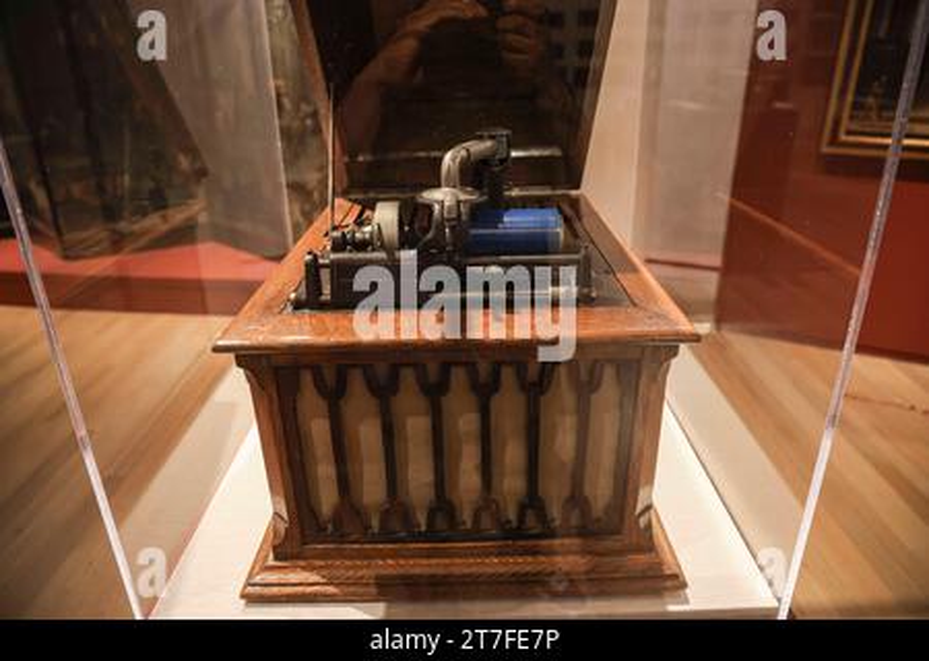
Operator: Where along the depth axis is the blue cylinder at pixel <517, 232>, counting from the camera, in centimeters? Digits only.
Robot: 86.0
